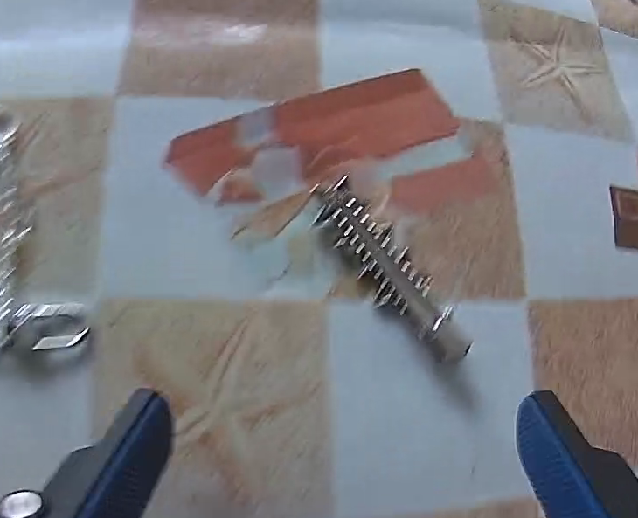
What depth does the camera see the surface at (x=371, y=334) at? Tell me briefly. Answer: 15.5 centimeters from the camera.
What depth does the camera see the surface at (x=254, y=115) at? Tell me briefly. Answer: 16.6 centimeters from the camera.
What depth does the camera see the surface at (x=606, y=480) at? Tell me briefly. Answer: 7.8 centimeters from the camera.
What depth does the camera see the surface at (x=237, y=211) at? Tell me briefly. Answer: 15.8 centimeters from the camera.
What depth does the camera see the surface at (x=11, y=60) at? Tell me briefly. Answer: 15.6 centimeters from the camera.
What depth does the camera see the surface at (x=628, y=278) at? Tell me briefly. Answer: 17.8 centimeters from the camera.
